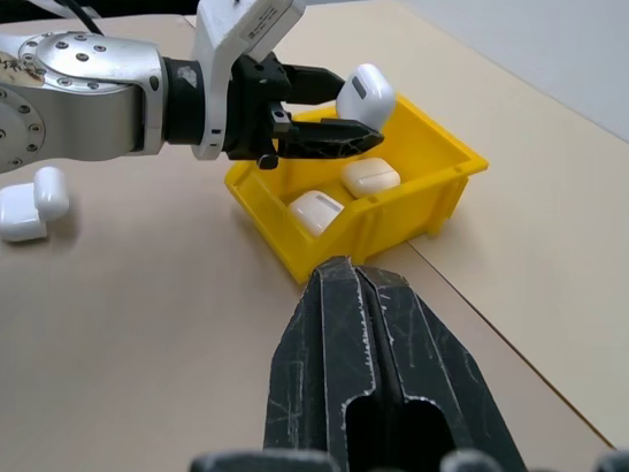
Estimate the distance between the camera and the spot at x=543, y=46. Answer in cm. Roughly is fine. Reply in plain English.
Around 61cm.
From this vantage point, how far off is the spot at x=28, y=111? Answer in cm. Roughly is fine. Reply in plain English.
Approximately 23cm.
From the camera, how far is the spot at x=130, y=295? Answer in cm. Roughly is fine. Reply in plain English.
About 31cm from the camera.
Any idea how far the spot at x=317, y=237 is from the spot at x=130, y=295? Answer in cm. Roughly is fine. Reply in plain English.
Best guess: 13cm.
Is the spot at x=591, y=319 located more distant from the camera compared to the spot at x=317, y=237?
yes
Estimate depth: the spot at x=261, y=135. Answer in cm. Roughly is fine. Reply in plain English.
Depth: 28cm.
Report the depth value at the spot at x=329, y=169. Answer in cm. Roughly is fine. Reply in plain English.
Roughly 40cm.
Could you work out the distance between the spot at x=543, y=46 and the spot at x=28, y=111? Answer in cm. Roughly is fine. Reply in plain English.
Close to 62cm.
